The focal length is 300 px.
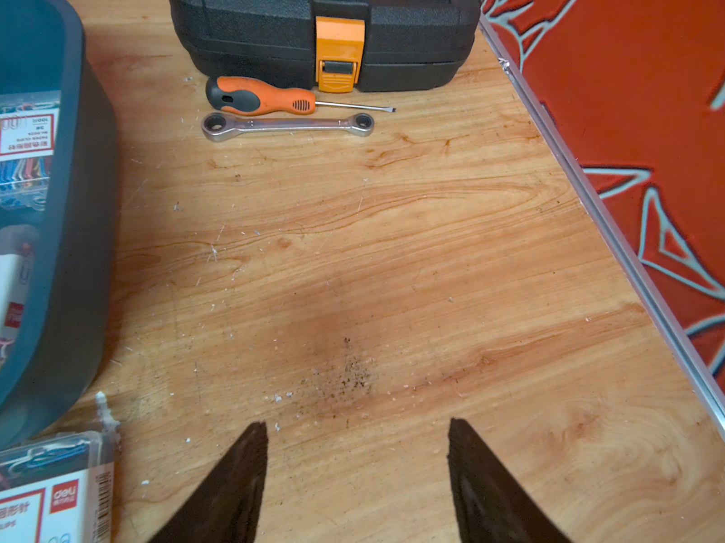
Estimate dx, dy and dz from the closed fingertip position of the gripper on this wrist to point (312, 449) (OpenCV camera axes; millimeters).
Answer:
(-29, 47, 82)

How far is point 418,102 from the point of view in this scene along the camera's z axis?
0.949 ft

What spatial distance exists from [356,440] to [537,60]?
1.506 feet

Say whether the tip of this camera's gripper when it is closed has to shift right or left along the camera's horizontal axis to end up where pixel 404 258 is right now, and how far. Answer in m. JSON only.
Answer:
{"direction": "right", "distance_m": 0.032}

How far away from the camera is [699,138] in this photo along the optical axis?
0.862ft

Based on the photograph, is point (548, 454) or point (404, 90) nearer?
point (548, 454)

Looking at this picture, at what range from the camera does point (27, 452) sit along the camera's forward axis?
14.2 centimetres

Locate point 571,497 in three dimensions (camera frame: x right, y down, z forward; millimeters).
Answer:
(128, 129, 189)

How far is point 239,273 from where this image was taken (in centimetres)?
20.7

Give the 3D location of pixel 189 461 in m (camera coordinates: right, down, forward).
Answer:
(-0.095, 0.097, 0.167)

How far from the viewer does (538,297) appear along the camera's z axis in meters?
0.235

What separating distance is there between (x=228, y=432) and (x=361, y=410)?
0.254ft

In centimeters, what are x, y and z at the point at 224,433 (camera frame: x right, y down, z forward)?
(-7.9, 8.6, 17.4)

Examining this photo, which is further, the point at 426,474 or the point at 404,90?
the point at 404,90

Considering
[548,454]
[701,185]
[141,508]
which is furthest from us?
[701,185]

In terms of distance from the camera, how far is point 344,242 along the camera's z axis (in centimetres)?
22.7

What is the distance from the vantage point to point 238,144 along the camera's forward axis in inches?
9.57

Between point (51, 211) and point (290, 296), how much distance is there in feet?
0.399

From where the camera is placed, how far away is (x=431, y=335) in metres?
0.212

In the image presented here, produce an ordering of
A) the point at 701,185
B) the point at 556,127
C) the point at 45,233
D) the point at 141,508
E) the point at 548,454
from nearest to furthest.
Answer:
the point at 45,233 < the point at 141,508 < the point at 548,454 < the point at 701,185 < the point at 556,127

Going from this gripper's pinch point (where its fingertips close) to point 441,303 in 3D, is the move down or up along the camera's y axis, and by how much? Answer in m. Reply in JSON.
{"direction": "up", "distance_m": 0.027}

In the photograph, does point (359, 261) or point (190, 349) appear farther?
point (359, 261)

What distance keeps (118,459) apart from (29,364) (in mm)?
81

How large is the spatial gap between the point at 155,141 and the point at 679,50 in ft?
1.455

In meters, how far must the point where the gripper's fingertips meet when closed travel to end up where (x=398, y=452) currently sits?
0.104

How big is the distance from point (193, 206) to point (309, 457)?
0.176m

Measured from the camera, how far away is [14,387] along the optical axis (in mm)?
107
